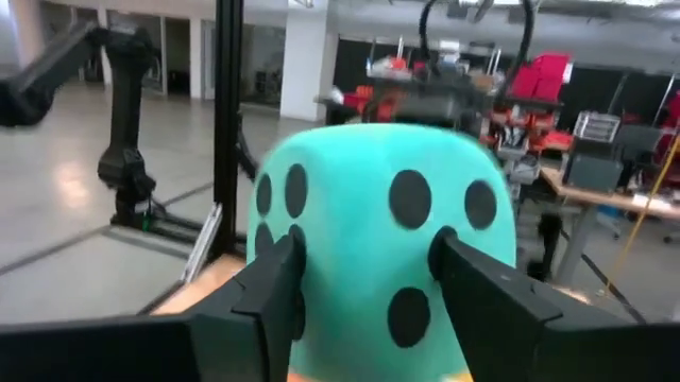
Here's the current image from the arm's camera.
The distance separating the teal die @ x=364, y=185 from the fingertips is 2.6 cm.
